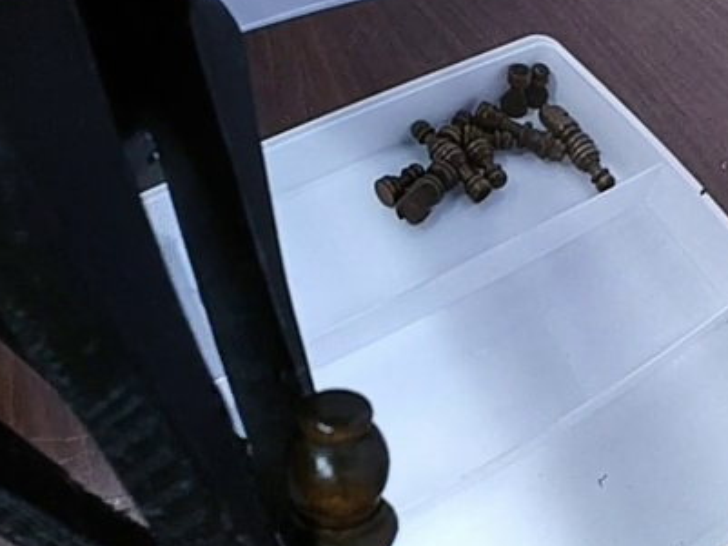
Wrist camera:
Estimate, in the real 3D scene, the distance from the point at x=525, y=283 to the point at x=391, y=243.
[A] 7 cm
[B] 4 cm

[A]

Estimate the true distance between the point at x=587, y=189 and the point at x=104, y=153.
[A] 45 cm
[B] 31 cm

[B]

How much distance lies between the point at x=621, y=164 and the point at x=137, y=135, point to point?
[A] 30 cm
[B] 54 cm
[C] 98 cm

[A]

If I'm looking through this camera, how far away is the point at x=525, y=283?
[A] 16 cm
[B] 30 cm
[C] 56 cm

[B]

